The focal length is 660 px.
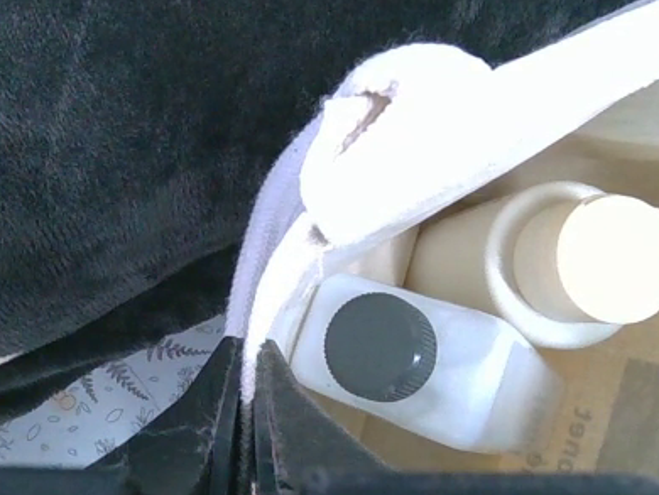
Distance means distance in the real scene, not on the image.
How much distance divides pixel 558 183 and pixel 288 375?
191 mm

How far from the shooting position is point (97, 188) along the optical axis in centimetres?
18.7

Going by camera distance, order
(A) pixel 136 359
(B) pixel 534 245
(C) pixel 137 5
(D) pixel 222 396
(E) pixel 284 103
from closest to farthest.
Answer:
(D) pixel 222 396
(C) pixel 137 5
(E) pixel 284 103
(B) pixel 534 245
(A) pixel 136 359

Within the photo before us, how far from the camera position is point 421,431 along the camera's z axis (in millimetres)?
221

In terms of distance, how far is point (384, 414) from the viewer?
0.23m

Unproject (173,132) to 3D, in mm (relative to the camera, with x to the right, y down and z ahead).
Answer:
(-45, -33, 188)

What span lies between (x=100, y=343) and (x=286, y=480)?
218mm

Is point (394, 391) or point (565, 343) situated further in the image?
point (565, 343)

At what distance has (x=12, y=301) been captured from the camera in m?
0.20

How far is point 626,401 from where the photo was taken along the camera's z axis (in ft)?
1.07

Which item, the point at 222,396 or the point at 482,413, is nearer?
the point at 222,396

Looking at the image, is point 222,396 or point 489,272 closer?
point 222,396

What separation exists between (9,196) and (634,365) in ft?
0.95

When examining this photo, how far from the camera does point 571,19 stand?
0.791ft

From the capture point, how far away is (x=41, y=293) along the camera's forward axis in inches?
8.27

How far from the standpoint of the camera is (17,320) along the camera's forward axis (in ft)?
0.71

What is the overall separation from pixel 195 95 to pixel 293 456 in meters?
0.13

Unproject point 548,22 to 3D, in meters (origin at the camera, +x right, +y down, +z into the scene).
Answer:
(0.075, -0.077, 0.237)

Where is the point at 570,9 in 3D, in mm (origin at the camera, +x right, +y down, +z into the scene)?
(82, -82, 237)

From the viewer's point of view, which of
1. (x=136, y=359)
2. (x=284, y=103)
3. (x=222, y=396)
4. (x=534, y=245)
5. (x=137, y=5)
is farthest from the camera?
(x=136, y=359)

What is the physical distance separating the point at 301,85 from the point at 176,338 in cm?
20.5

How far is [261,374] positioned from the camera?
11.7 cm

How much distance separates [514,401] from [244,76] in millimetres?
154
